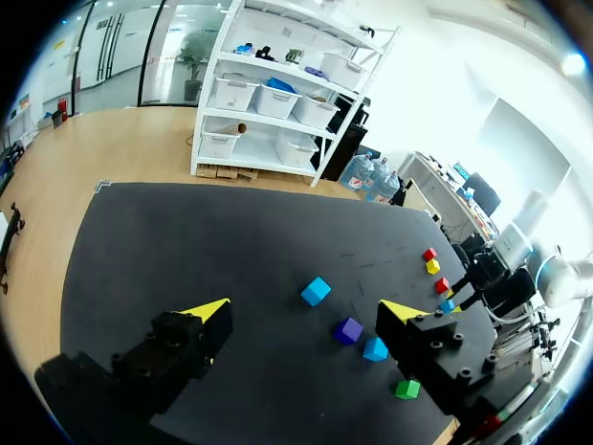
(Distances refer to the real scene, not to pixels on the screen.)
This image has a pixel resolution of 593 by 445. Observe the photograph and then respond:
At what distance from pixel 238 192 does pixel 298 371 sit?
350 mm

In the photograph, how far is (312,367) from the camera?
228 millimetres

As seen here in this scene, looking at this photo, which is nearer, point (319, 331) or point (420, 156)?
point (319, 331)

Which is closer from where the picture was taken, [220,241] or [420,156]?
[220,241]

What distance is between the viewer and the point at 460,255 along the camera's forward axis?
1.099m

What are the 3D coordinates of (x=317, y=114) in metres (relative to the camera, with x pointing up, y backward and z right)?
(0.828, -1.378, 0.150)

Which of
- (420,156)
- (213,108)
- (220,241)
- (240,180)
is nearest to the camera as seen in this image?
(220,241)

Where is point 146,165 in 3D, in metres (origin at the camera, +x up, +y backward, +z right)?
(0.485, -1.282, -1.243)

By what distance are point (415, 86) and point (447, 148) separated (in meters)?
1.253

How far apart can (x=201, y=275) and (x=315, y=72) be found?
1.538 meters

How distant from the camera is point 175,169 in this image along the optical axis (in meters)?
1.381

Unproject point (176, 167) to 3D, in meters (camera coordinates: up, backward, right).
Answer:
(0.451, -1.394, -0.982)

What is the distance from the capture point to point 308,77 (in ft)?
3.650

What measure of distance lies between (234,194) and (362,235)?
0.309m

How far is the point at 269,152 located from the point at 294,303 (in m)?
1.642

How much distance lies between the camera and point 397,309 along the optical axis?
8.7 cm

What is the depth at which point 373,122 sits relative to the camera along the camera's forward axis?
77.83 inches

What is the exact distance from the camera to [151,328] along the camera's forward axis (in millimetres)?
179

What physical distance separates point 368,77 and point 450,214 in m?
2.415

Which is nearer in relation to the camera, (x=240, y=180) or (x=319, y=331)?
(x=319, y=331)

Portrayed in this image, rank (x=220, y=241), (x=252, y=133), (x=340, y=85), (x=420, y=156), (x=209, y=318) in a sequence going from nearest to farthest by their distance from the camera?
(x=209, y=318), (x=220, y=241), (x=340, y=85), (x=252, y=133), (x=420, y=156)

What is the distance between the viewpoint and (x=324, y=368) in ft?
0.754

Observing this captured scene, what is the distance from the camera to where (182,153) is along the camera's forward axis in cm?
153.4
